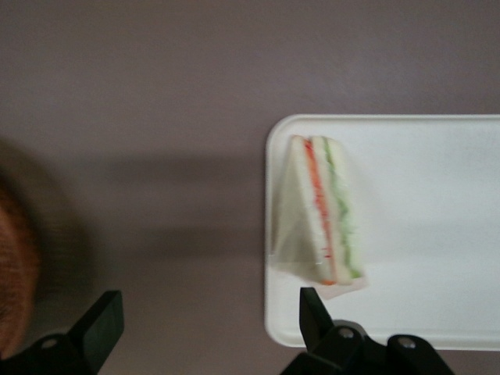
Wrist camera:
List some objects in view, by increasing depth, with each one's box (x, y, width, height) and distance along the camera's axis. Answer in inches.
brown woven basket: [0, 185, 40, 173]; 11.5 in
white tray: [265, 115, 235, 235]; 12.7 in
wrapped sandwich: [273, 136, 89, 150]; 13.1 in

